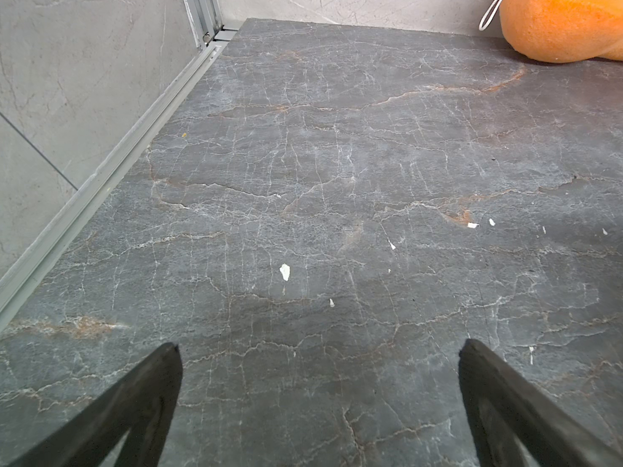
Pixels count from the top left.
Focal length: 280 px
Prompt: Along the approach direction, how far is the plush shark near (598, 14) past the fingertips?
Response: Approximately 8.3 inches.

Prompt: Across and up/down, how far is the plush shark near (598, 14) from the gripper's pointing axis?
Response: Right 9.1 inches; up 4.5 inches.

